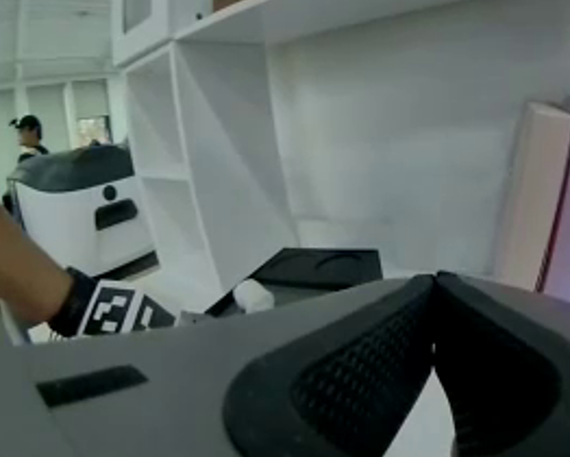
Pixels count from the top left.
1. What's the distance to the point at column 403, row 244 from the camera position?
711 millimeters.
2. Give the depth of the point at column 449, row 175 relative to the camera.
575 millimeters.
3. From this vantage point, how far off is the point at column 375, row 38?
570 millimeters.
4. which one closer to camera, the point at column 220, row 214 or the point at column 370, row 270?
The point at column 370, row 270.
5. Tell me the distance from the viewpoint to the point at column 503, row 157.
483 millimeters.
6. How far do you reckon the point at column 375, row 38 is from the point at column 503, row 157?
357 millimeters.
7. In this photo, does the point at column 473, row 33 lie less than 900 millimeters from the point the shot was taken from? Write 1 for yes and 0 for no.
1
